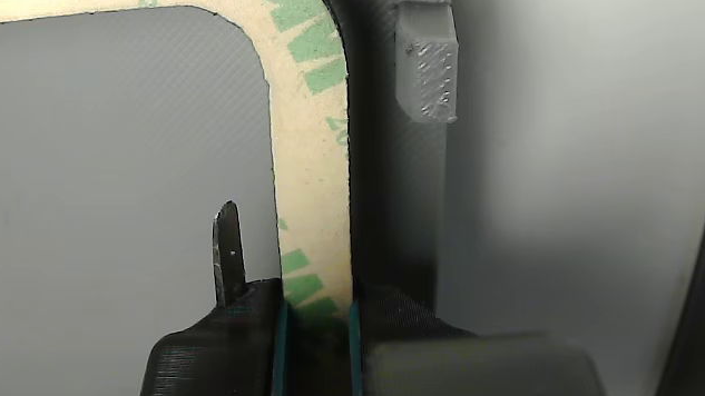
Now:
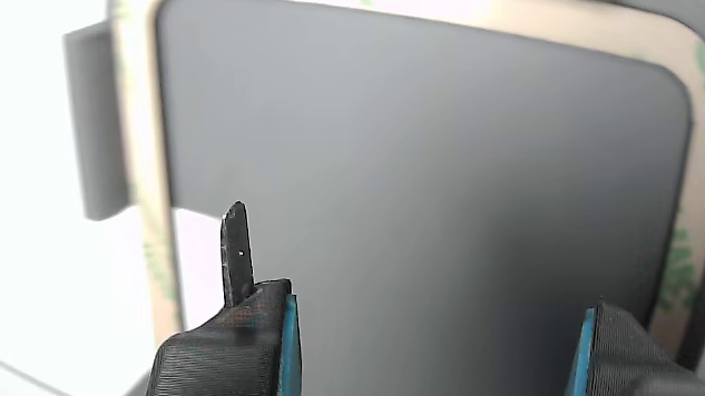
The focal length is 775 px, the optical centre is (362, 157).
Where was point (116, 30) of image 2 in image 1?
out of view
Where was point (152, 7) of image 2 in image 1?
out of view
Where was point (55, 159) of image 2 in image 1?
out of view
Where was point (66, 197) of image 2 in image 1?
out of view
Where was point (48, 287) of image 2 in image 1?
out of view
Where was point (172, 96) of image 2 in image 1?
out of view
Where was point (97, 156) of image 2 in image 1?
out of view
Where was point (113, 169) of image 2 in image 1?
out of view
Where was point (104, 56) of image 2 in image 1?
out of view
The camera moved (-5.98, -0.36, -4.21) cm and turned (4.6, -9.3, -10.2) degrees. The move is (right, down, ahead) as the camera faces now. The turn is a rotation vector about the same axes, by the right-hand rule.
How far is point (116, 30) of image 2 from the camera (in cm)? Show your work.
Match in image 1: out of view, so can't triangulate
Depth by eye ≈ 19.9 cm
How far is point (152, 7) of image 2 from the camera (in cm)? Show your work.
Match in image 1: out of view, so can't triangulate
Depth by eye ≈ 19.2 cm
